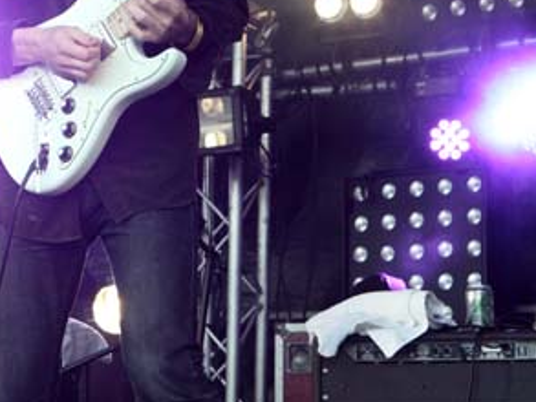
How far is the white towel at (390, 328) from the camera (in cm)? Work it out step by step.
Endpoints: (310, 342), (449, 306)
Physical size ≈ 33.2 cm
Size in the image = √((449 − 310)² + (342 − 306)²) = 144 px
Focal length ≈ 1480 px
Distance = focal length × physical size / size in the image = 1480 × 33.2 / 144 = 341.2 cm
